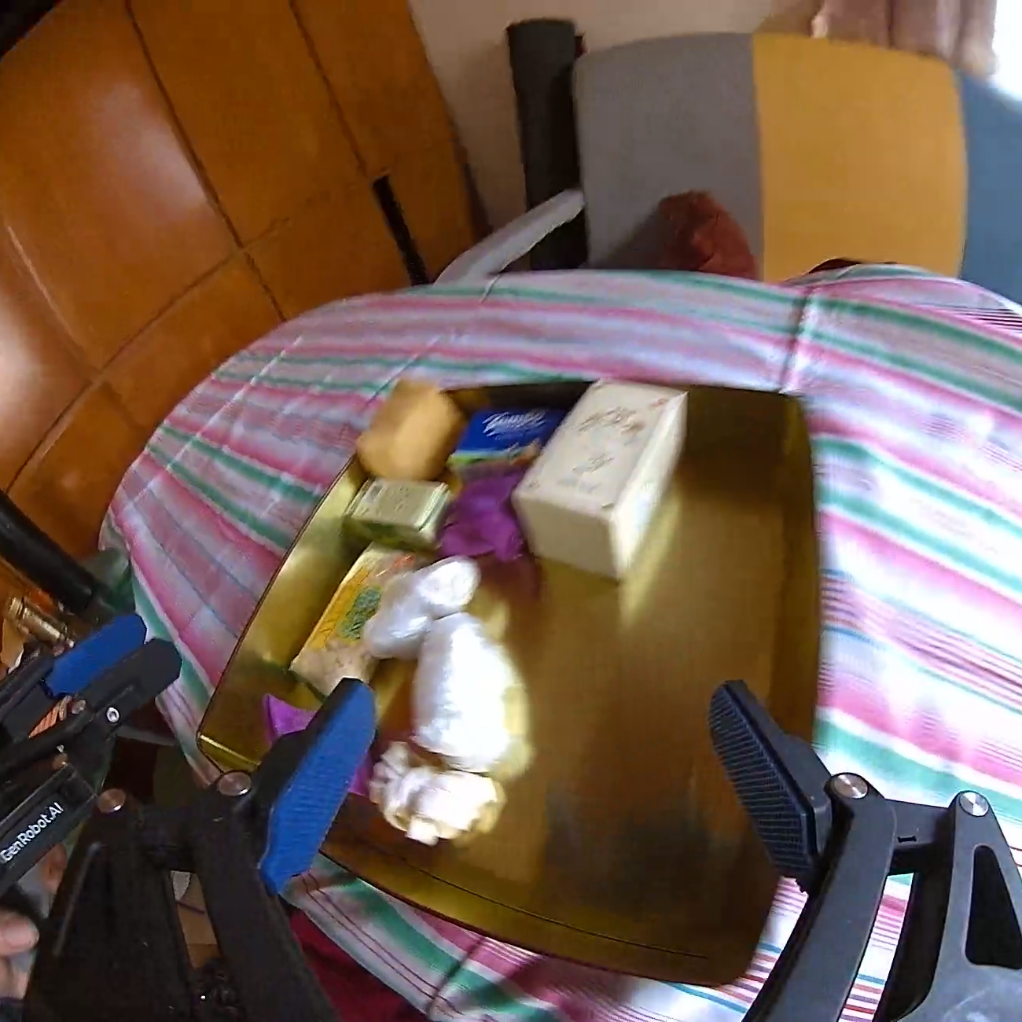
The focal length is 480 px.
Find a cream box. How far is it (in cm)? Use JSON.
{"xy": [586, 501], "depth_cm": 21.4}
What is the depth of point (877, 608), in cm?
20.3
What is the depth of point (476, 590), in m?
0.27
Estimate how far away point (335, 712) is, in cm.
9.3
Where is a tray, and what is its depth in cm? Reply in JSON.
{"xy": [625, 857], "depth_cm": 17.1}
